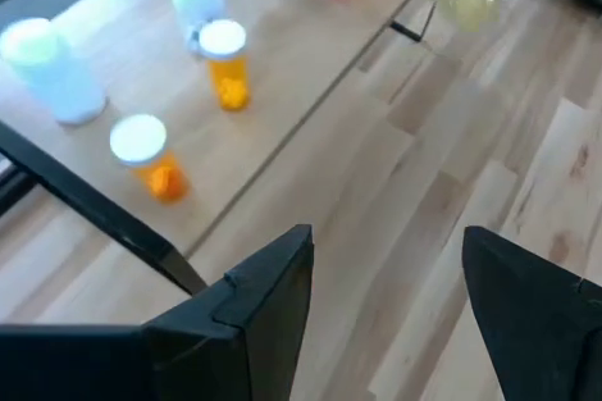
- If the left half of the photo were blacked out, could you still see the white bottle located at <44, 62>?
- no
- After a horizontal flip of the picture, which one should I tell a viewer is the leftmost, the white cap located at <138, 132> or the white bottle located at <44, 62>?
- the white cap
